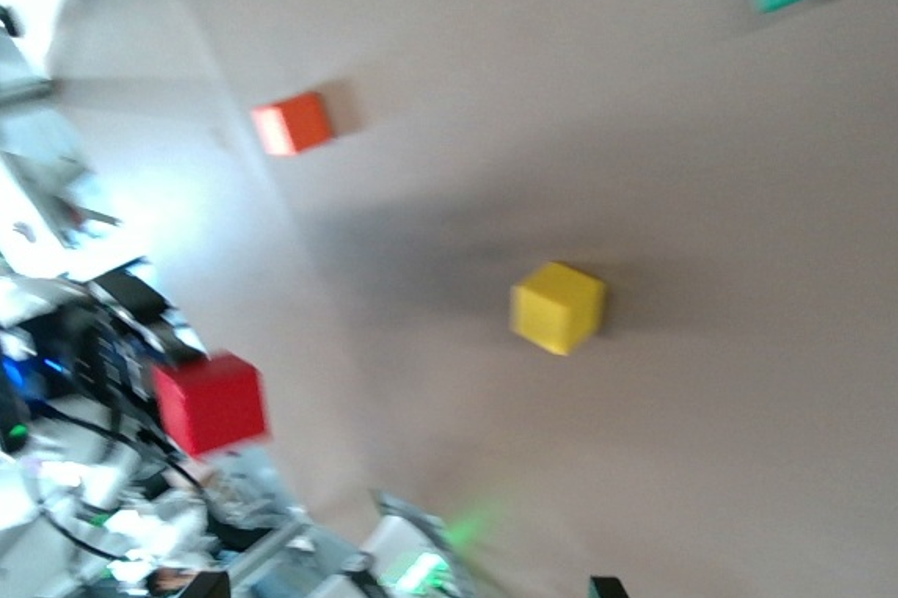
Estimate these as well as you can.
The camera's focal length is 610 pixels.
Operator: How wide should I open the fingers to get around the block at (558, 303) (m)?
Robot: Around 0.076 metres, I'd say.
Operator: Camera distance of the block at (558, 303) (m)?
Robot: It's 0.462 metres away.
